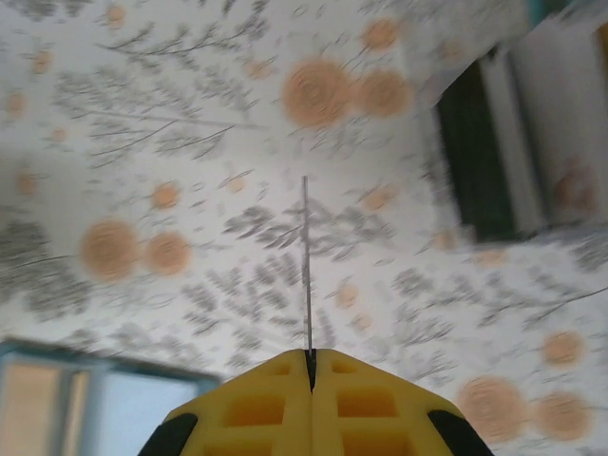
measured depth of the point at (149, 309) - 9.6 in
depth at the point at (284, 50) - 9.5 in
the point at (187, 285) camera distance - 9.5 in
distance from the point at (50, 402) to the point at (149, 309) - 3.4 in
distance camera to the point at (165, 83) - 9.8 in
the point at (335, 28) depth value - 9.4 in
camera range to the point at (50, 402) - 9.3 in
